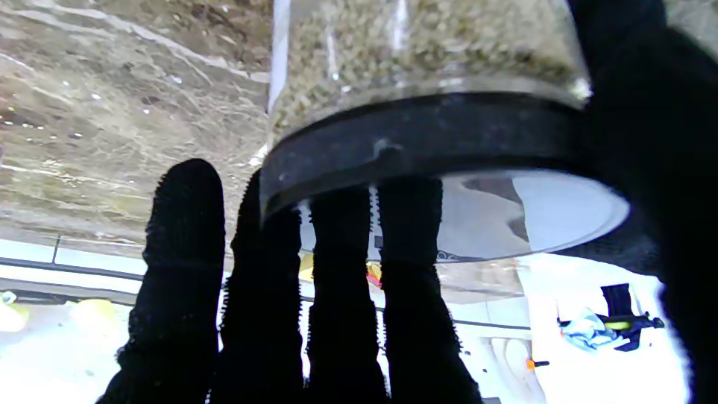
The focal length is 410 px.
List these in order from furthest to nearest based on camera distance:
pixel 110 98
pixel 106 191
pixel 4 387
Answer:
pixel 4 387, pixel 106 191, pixel 110 98

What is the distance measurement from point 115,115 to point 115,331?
0.329 meters

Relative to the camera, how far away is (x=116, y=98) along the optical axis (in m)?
0.199

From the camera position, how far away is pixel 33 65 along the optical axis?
17.6 cm

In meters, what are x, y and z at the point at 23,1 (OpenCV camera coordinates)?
(-0.123, -0.074, 0.145)

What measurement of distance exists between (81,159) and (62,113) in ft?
0.174

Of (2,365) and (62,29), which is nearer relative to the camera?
(62,29)

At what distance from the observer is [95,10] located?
0.490 ft

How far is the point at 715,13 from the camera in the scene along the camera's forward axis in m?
0.164

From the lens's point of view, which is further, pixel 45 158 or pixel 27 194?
pixel 27 194

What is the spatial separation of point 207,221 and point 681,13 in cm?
19.5

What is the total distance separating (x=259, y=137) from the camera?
0.237m

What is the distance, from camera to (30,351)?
0.388 meters

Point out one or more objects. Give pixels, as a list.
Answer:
- clear grain jar (423, 34)

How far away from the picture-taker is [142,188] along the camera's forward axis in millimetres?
297

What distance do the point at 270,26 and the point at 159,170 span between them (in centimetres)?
15.8

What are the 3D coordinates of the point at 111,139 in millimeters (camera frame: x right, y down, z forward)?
(-145, -36, 234)

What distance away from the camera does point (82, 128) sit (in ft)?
0.726
